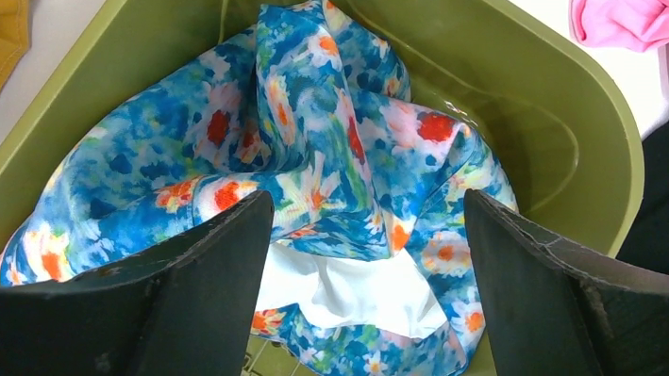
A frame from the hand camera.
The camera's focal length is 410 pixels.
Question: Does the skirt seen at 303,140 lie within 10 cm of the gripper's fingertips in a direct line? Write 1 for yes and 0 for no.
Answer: 1

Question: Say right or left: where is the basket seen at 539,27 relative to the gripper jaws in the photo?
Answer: right

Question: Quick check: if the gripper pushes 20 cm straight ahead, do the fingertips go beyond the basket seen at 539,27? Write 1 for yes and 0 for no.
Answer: 1

